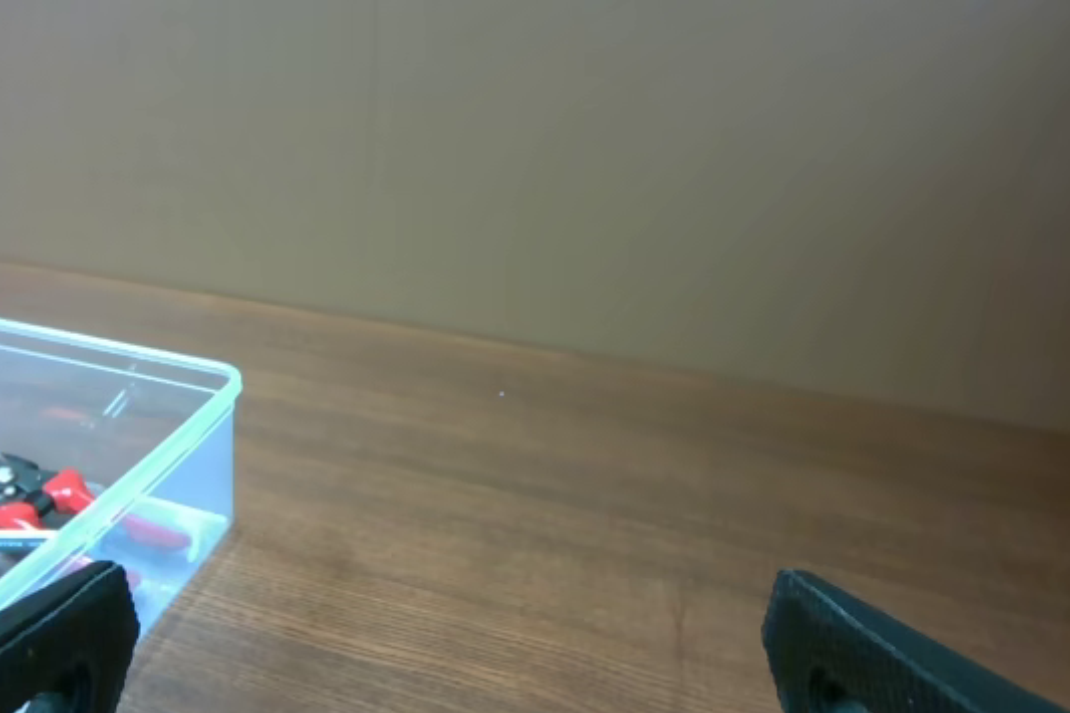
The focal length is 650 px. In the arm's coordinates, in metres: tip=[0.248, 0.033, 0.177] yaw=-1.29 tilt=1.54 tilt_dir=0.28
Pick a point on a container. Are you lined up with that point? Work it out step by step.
Container: pixel (101, 408)
Spot straight below the gripper: below the image
Offset right in the image ≈ -0.191 m
Offset up in the image ≈ 0.250 m
Image right, in the arm's axes = (cos(yaw), sin(yaw)) = (cos(-1.29), sin(-1.29)) = (0.277, -0.961)
Image up, in the arm's axes = (-sin(yaw), cos(yaw)) = (0.961, 0.277)
Move = offset right × image right + offset up × image up = -0.191 × (0.277, -0.961) + 0.250 × (0.961, 0.277) = (0.187, 0.253) m
Target = tip + move = (0.248, 0.033) + (0.187, 0.253) = (0.435, 0.286) m
Length of the move = √(0.187² + 0.253²) = 0.315 m
Lined up (within 0.02 m)? 0.315 ≥ 0.02, so no
